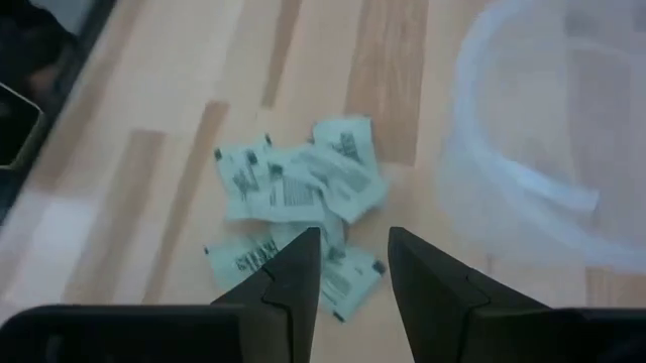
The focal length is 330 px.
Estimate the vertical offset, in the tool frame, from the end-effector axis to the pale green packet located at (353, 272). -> Down by 4.5 centimetres.
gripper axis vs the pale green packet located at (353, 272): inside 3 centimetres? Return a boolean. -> False
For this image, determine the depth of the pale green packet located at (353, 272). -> 16.5 centimetres.
